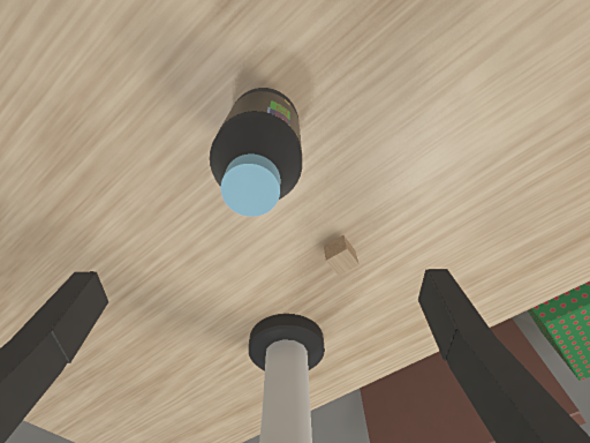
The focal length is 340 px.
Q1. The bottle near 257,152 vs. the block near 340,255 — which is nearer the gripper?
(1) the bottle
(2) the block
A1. 1

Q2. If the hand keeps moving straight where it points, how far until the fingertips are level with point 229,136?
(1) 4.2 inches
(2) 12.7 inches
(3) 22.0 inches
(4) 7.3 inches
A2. 1

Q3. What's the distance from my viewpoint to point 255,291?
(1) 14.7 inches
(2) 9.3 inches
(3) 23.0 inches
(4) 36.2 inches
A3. 1

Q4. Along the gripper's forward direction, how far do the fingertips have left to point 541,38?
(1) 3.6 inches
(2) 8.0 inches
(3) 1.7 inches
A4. 2

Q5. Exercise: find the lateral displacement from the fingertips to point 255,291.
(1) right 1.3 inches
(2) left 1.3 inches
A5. 2

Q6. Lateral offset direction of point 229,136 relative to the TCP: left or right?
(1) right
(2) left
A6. 2

